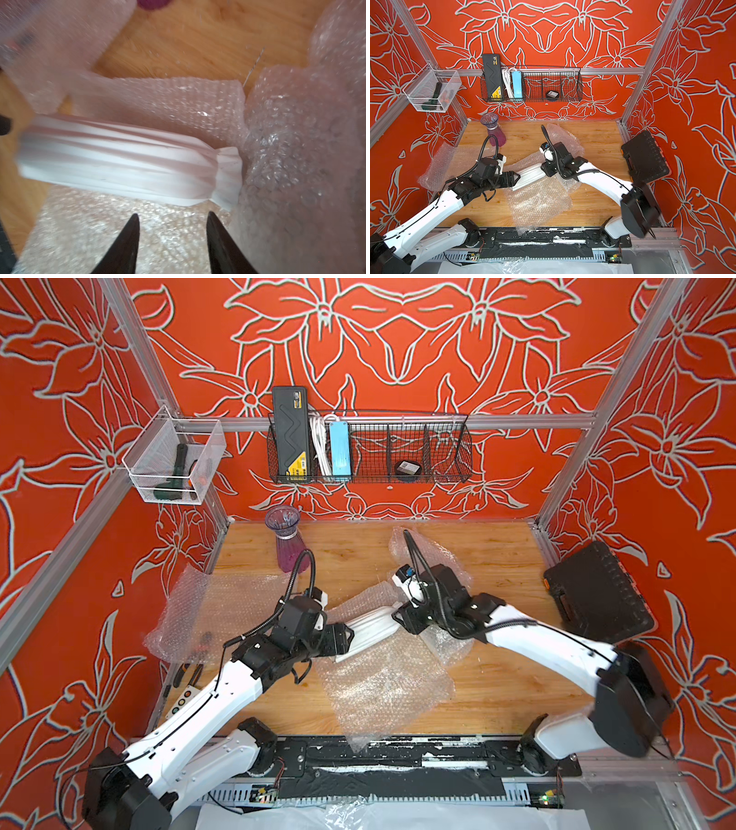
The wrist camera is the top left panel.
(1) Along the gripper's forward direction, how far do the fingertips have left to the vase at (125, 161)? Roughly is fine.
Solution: Close to 7 cm.
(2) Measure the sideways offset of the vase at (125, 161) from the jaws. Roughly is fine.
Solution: I'd say 5 cm to the left.
